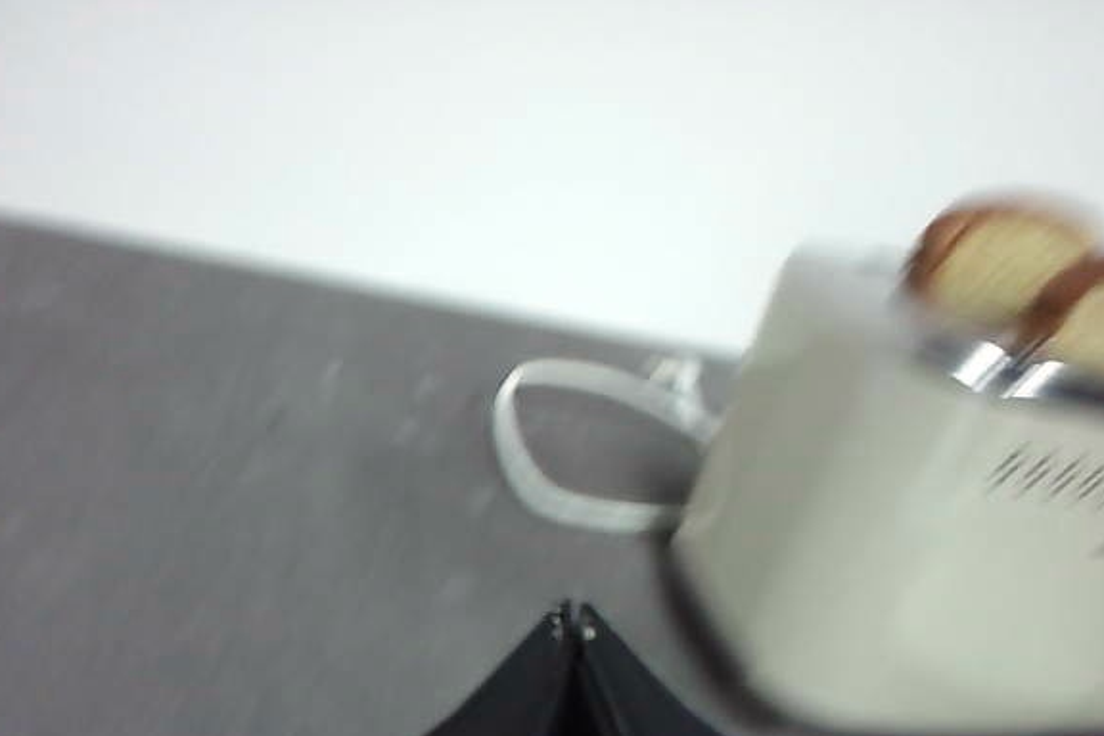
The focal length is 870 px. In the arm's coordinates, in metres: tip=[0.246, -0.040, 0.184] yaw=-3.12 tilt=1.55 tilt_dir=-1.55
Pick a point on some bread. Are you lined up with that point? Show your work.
Bread: at (982, 263)
Where the gripper would land if lowered straight down: below the picture
Error right in the picture ≈ 0.178 m
Error up in the picture ≈ 0.292 m
Picture right, in the arm's axes = (cos(yaw), sin(yaw)) = (cos(-3.12), sin(-3.12)) = (-1.000, -0.022)
Picture up, in the arm's axes = (-sin(yaw), cos(yaw)) = (0.022, -1.000)
Move = error right · picture right + error up · picture up = 0.178 · (-1.000, -0.022) + 0.292 · (0.022, -1.000) = (-0.172, -0.296) m
Goal = tip + move = (0.246, -0.040) + (-0.172, -0.296) = (0.074, -0.336) m
Length of the move = √((-0.172)² + (-0.296)²) = 0.342 m
Lined up (within 0.02 m)? 0.342 ≥ 0.02, so no
